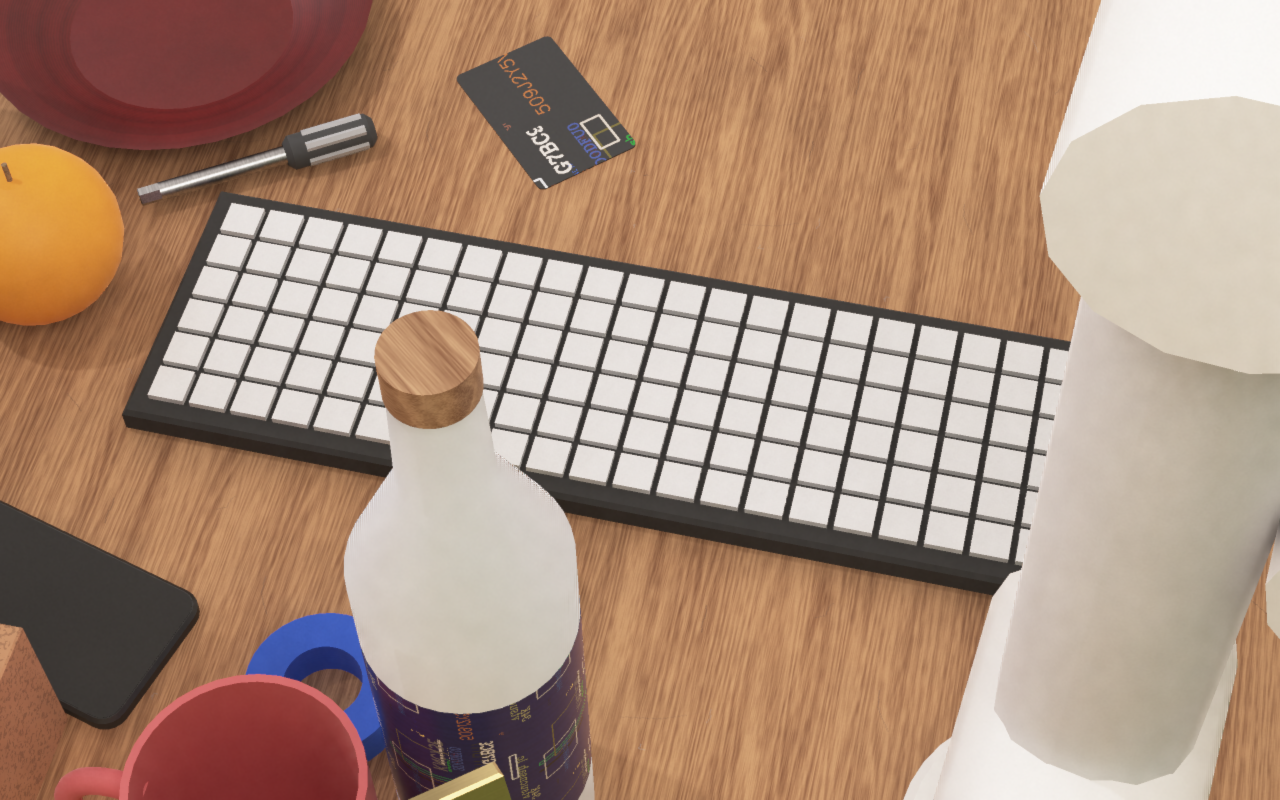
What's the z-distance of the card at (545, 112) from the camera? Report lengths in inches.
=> 43.0 in
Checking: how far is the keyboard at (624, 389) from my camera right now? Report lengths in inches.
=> 38.5 in
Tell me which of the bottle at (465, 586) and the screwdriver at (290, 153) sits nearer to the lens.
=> the bottle
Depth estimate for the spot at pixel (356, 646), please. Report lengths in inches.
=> 35.6 in
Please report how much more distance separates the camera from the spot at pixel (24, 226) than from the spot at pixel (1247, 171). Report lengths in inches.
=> 20.1 in
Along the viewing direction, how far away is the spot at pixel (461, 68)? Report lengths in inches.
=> 43.7 in
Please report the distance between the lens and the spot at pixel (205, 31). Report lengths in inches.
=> 44.2 in
